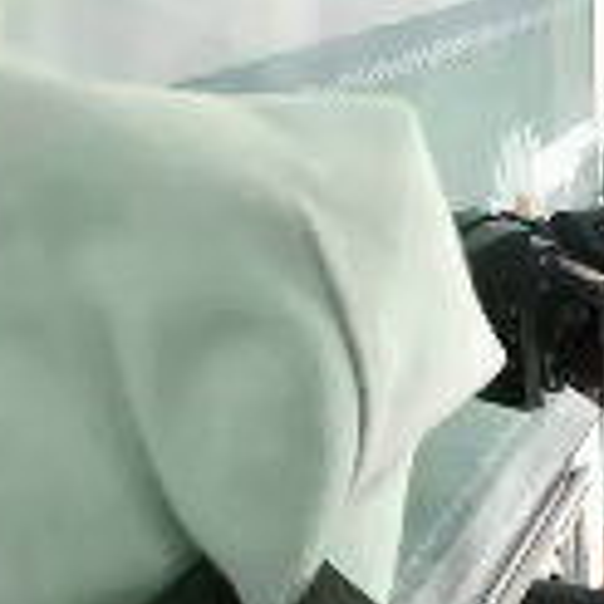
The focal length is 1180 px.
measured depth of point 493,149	650 mm
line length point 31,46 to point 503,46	387 mm
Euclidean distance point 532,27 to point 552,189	100 mm
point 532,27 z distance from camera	701 mm
